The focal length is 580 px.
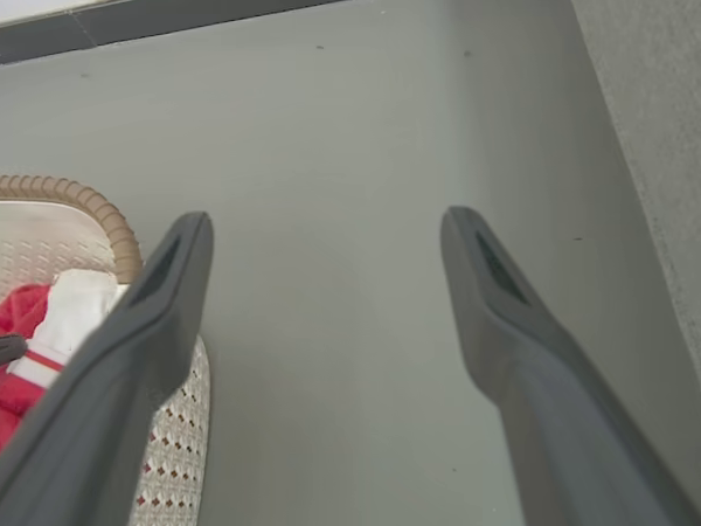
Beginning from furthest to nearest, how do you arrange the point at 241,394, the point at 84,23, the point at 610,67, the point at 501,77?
the point at 84,23
the point at 501,77
the point at 241,394
the point at 610,67

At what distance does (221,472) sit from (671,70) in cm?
29.7

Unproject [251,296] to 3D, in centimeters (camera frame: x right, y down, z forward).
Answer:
(-6.5, 2.2, 38.6)

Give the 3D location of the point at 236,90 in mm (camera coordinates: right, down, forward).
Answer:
(-91, -139, 459)

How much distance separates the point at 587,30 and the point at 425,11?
205 millimetres

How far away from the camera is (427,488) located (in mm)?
327

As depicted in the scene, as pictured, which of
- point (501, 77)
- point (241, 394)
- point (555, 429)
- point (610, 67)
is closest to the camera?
point (555, 429)

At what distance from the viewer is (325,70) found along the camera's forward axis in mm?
452

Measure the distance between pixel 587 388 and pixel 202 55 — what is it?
1.555ft

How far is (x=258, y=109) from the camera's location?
0.447 meters

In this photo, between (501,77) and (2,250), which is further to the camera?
(501,77)

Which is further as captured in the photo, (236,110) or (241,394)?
(236,110)

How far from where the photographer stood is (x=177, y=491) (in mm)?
277

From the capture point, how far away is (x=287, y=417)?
0.352 meters

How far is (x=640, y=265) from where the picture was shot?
35.1 centimetres

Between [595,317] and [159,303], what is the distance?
306mm

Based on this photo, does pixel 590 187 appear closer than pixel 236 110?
Yes

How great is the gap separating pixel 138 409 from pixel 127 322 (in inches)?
0.51

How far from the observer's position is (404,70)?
1.443 ft

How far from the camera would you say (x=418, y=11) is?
46.1cm

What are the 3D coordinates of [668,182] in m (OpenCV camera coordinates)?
(0.114, -0.029, 0.219)

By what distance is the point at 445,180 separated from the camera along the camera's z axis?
1.302 ft

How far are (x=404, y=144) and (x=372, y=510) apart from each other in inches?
9.16
